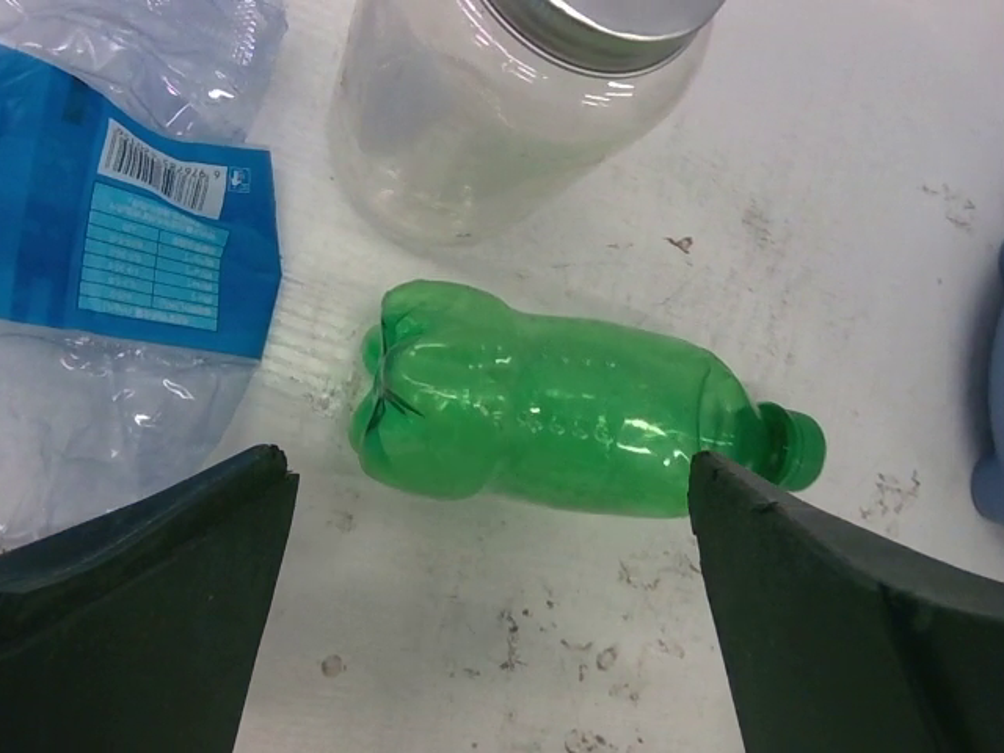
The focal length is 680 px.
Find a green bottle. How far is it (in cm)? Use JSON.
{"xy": [554, 416], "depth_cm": 18.7}
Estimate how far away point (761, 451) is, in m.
0.227
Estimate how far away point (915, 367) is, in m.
0.308
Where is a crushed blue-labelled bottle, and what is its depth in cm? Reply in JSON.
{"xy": [68, 236], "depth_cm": 16.7}
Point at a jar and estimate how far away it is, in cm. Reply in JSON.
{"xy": [523, 110], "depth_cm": 13.3}
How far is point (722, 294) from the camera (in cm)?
27.2
